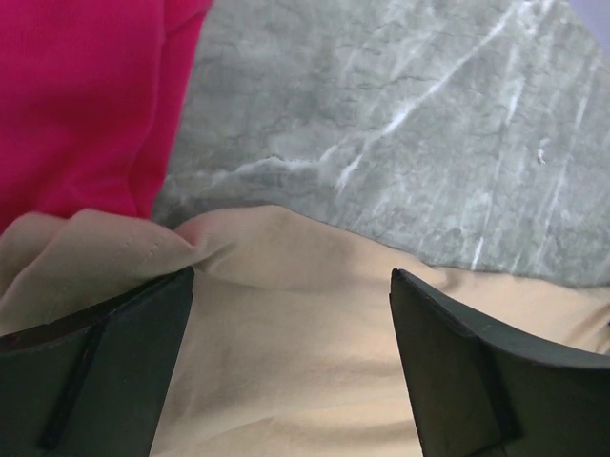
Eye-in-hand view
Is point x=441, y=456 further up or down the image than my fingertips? down
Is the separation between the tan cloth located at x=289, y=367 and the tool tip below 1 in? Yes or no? no
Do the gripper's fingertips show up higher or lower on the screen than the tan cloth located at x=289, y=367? higher
